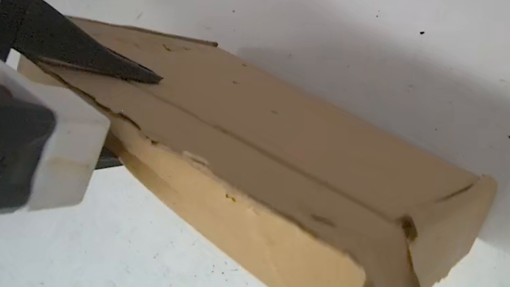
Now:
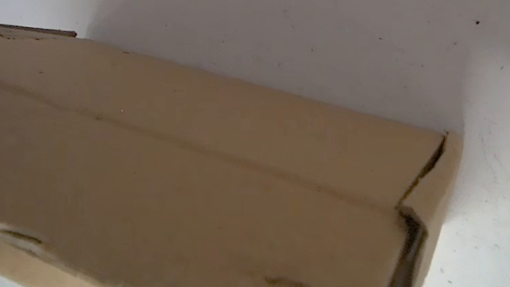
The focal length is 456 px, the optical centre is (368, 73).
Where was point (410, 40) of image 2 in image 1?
[458, 136]
